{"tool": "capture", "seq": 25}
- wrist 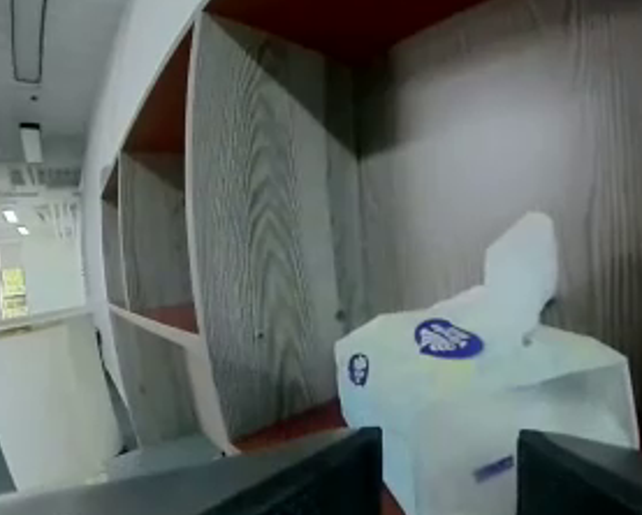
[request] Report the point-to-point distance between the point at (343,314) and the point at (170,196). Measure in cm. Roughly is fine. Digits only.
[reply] 34
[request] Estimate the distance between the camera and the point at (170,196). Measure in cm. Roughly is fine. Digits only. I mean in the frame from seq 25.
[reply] 49
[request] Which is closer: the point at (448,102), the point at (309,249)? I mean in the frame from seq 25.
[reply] point at (448,102)
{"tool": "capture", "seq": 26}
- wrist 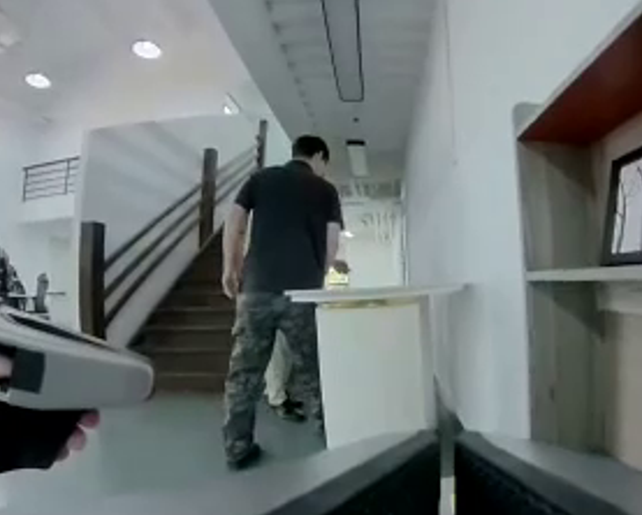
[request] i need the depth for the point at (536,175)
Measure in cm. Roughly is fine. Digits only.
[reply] 43
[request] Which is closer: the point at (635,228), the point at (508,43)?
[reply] point at (635,228)
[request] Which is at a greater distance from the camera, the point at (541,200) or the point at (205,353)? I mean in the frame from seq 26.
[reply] point at (205,353)
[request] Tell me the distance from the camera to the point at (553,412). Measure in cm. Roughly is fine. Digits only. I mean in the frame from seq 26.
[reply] 40
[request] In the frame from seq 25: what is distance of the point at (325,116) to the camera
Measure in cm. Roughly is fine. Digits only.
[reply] 27
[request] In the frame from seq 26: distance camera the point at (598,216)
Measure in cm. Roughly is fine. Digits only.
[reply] 40
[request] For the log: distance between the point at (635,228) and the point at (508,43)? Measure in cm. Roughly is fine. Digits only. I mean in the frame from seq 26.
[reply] 73
